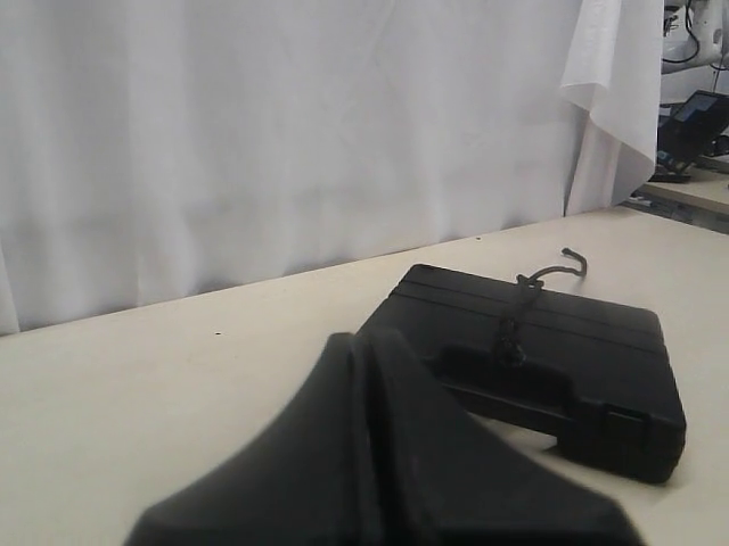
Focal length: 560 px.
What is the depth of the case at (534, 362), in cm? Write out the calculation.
Actual size ~ 26.8 cm
Endpoints: (372, 314), (681, 406)
Apparent size = sqrt((681 - 372)**2 + (406 - 314)**2) = 322 px
Distance from the camera = focal length * actual size / apparent size = 560 * 26.8 / 322 = 46.6 cm
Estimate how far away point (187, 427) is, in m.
0.471
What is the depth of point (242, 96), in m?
0.682
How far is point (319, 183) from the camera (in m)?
0.788
